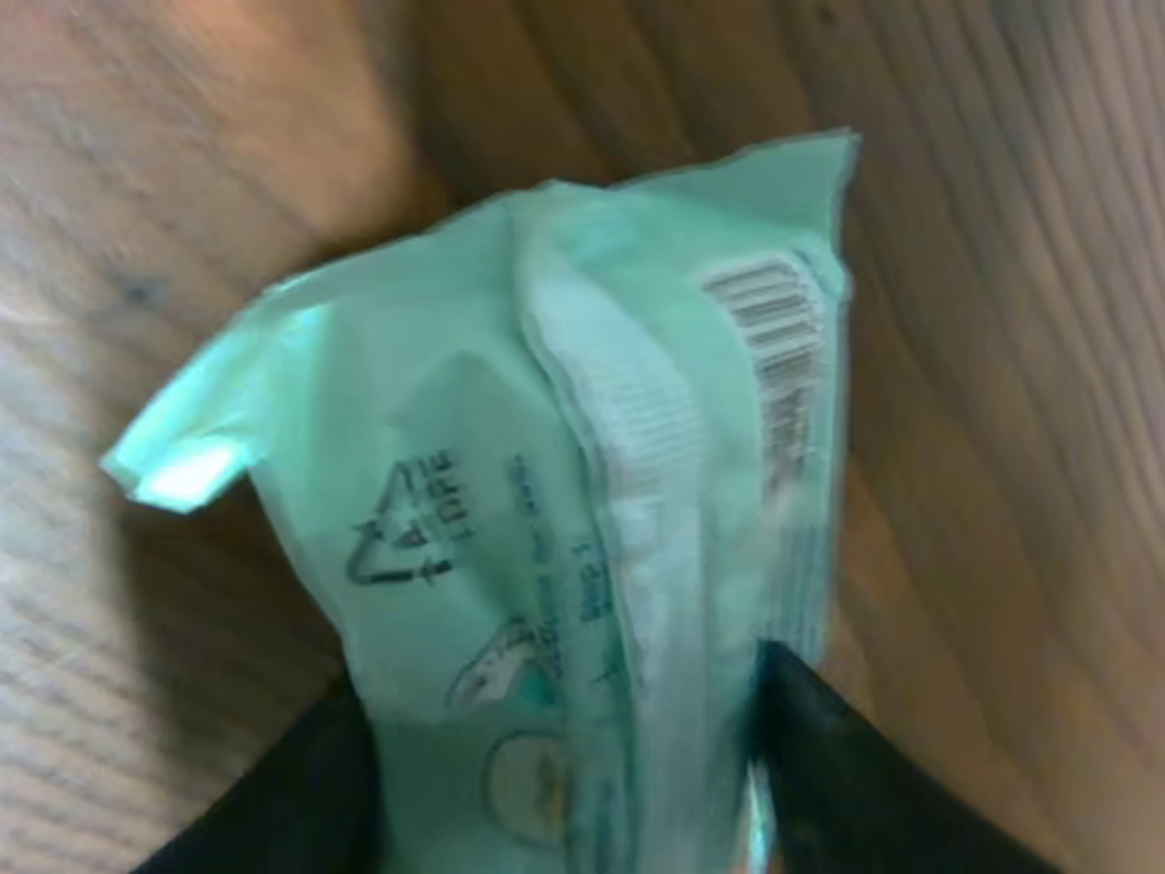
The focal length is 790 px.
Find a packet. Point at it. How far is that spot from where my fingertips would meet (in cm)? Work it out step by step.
Where the fingertips would meet: at (544, 723), depth ≈ 9.5 cm
Packet: at (518, 404), depth ≈ 6.8 cm
Forward = object depth − fingertip depth = 6.8 − 9.5 = -2.7 cm
Right of the fingertips ≈ -0.2 cm
Down from the fingertips ≈ -3.7 cm
Total distance = √(forward² + right² + down²) = √((-2.7)² + (-0.2)² + (-3.7)²) = 4.6 cm
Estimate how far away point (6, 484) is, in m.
0.075
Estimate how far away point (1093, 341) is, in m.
0.148
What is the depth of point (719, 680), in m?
0.080
